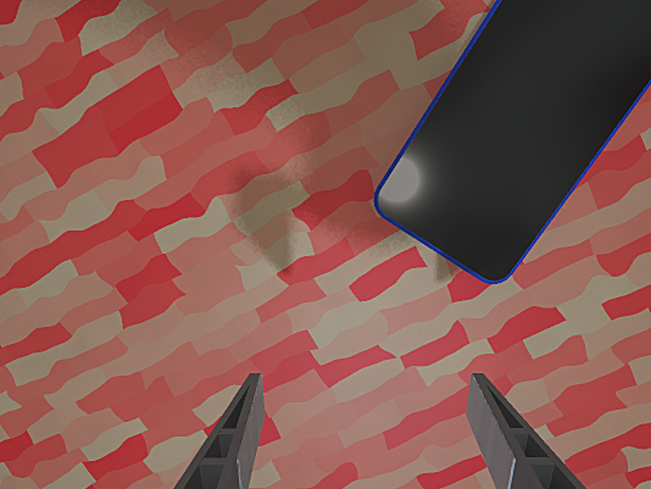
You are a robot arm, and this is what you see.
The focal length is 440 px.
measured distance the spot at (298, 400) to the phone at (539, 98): 18.3 cm
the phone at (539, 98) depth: 19.4 cm
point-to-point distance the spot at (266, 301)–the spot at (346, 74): 11.4 cm
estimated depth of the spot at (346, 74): 20.8 cm
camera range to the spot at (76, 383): 23.7 cm
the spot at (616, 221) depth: 20.4 cm
